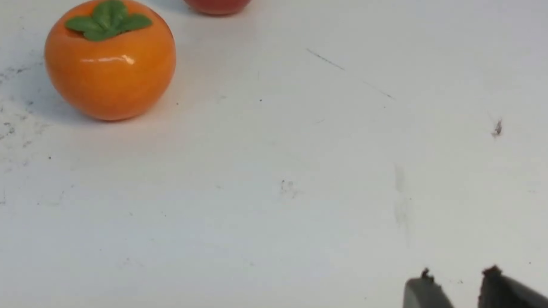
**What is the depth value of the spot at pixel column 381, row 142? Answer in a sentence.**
The spot at pixel column 381, row 142 sits 35.9 centimetres from the camera.

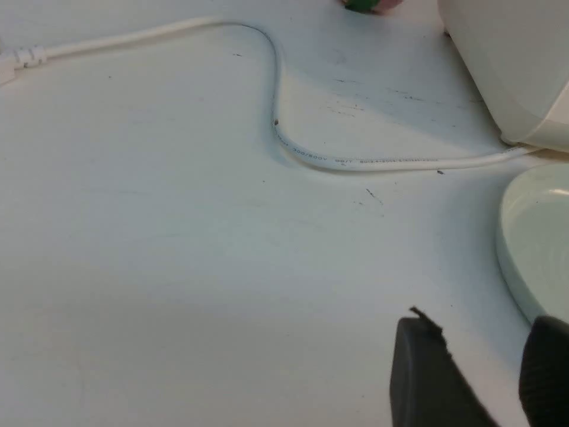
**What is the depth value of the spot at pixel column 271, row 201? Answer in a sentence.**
The spot at pixel column 271, row 201 sits 29.7 centimetres from the camera.

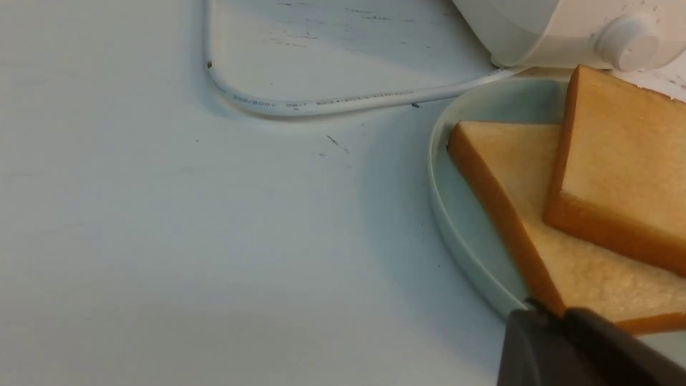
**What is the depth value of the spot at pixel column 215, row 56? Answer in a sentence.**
The spot at pixel column 215, row 56 sits 33.3 centimetres from the camera.

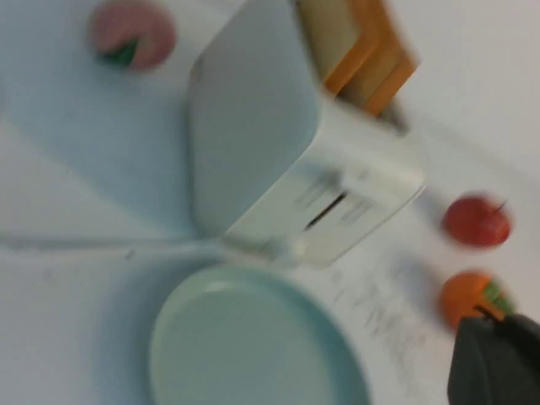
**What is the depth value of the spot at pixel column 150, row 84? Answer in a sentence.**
The spot at pixel column 150, row 84 sits 51.0 centimetres from the camera.

